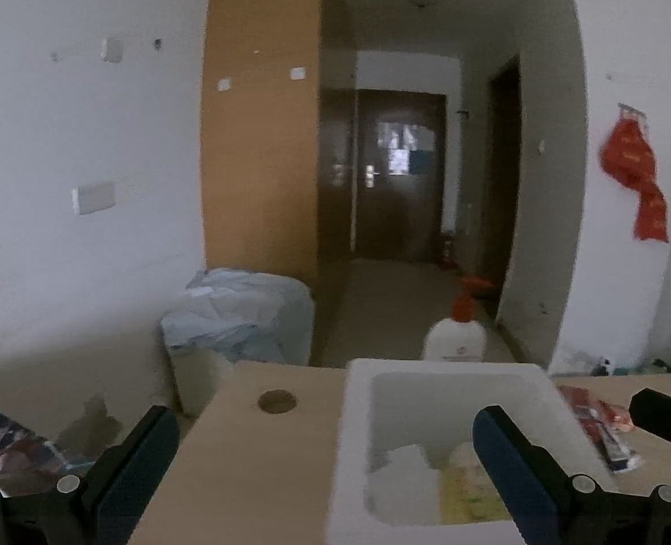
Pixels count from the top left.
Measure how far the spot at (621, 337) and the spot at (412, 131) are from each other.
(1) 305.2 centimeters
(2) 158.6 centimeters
1
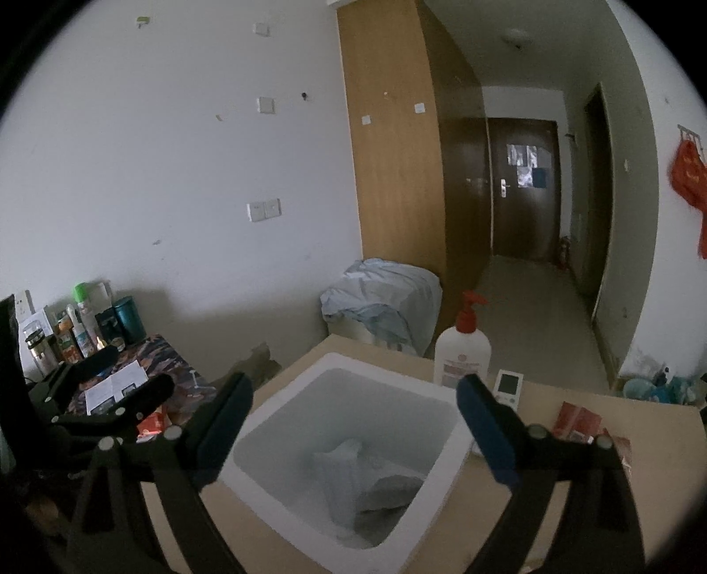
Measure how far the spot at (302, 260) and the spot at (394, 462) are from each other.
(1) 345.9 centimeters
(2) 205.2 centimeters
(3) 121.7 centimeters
3
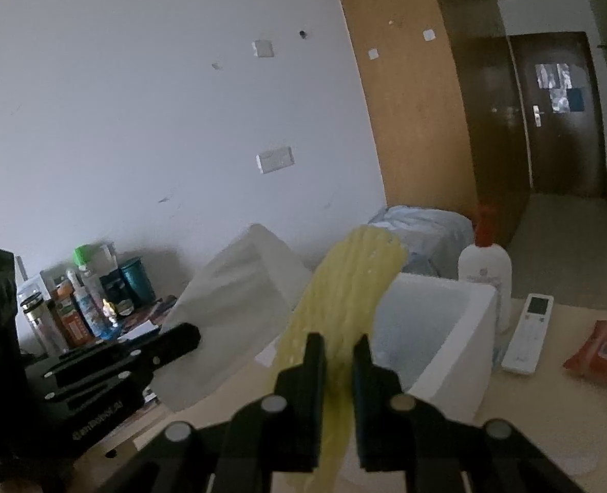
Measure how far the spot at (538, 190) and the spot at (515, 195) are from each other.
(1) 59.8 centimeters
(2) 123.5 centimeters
2
